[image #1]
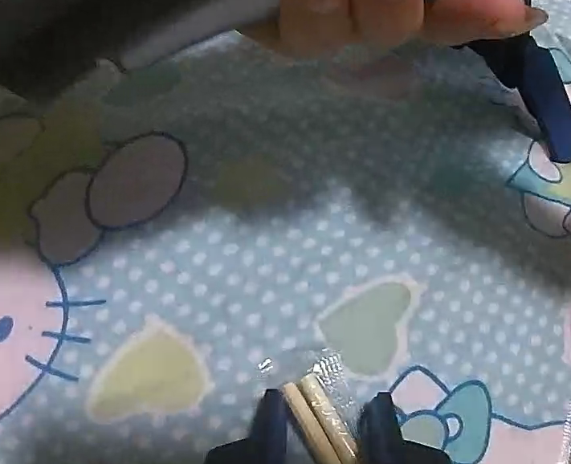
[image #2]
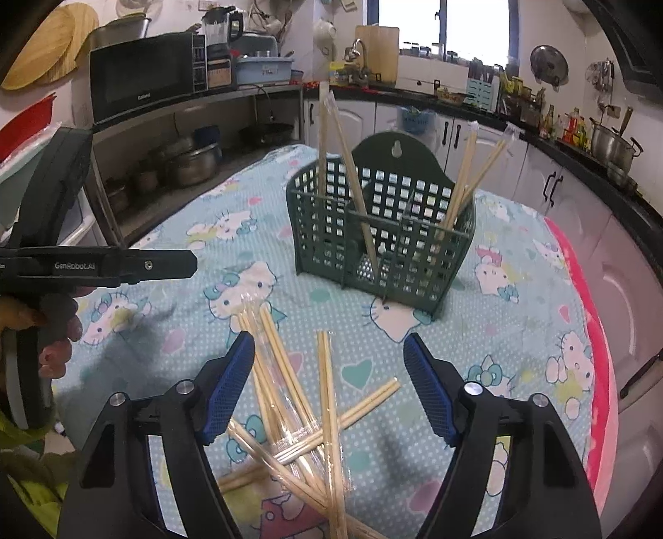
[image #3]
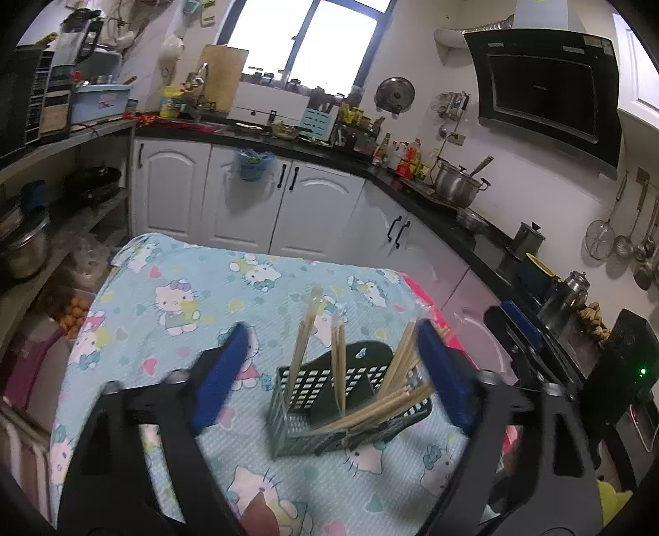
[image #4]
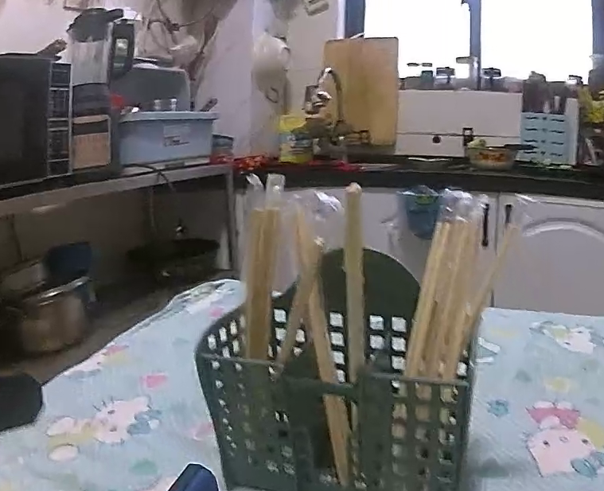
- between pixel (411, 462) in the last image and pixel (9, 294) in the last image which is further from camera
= pixel (9, 294) in the last image
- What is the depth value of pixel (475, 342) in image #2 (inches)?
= 9.0
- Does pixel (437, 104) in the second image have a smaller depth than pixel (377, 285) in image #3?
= no
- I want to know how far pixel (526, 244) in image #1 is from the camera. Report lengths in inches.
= 5.6
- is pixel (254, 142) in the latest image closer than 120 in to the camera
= yes
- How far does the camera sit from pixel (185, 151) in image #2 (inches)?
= 32.3
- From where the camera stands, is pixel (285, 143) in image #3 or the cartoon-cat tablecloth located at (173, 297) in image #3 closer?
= cartoon-cat tablecloth located at (173, 297) in image #3
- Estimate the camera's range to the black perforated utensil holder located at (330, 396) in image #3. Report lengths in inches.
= 10.1
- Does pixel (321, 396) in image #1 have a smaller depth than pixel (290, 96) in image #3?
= yes
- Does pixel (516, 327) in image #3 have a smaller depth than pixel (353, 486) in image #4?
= yes
